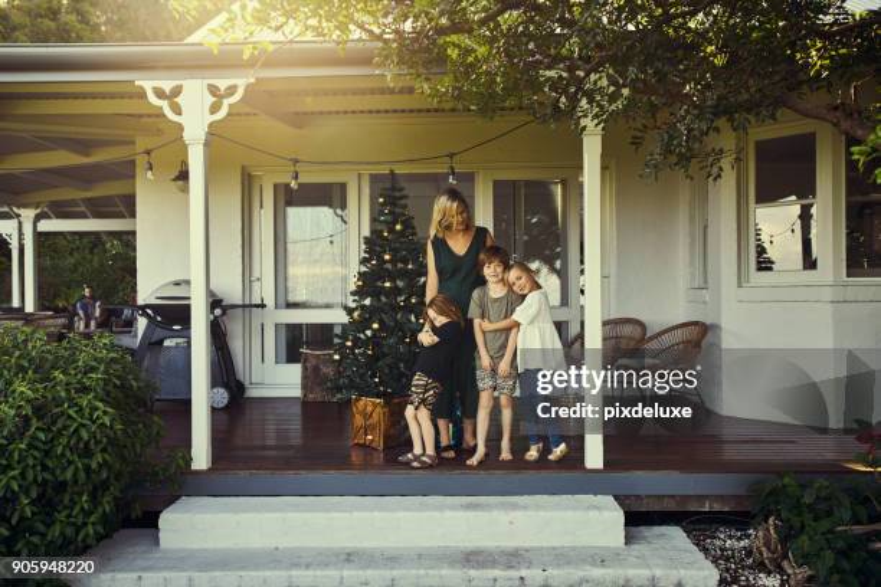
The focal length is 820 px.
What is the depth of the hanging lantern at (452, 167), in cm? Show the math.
Edge pixels: (450, 152), (453, 185)
Real size: about 30.7 cm
Size in pixels = sqrt((453 - 450)^2 + (185 - 152)^2) = 33 px
Distance from the camera = focal length * real size / size in pixels = 820 * 30.7 / 33 = 762.8 cm
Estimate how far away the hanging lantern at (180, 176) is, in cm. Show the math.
Edge pixels: (183, 160), (181, 192)
Real size: about 29.7 cm
Size in pixels = sqrt((183 - 181)^2 + (192 - 160)^2) = 32 px
Distance from the camera = focal length * real size / size in pixels = 820 * 29.7 / 32 = 761.1 cm
